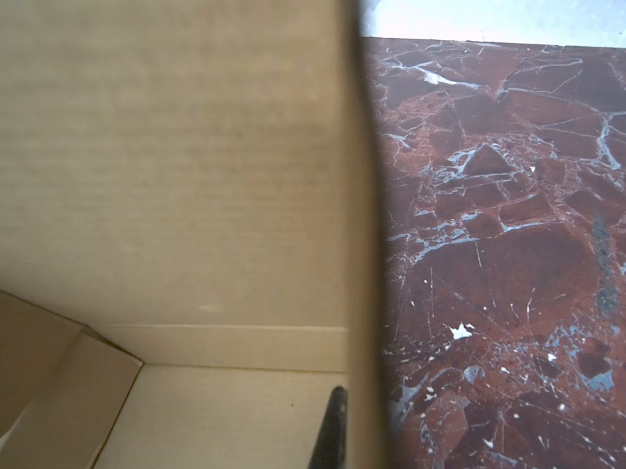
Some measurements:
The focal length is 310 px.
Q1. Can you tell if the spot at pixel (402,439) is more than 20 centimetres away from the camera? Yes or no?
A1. no

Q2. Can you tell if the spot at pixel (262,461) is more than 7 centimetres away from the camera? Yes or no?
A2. yes

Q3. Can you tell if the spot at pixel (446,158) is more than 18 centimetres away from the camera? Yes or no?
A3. yes

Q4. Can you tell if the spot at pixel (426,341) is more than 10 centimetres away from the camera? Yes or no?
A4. yes

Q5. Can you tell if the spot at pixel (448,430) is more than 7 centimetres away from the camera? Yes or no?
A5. yes

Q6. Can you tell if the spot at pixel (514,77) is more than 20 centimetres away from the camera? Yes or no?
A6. yes

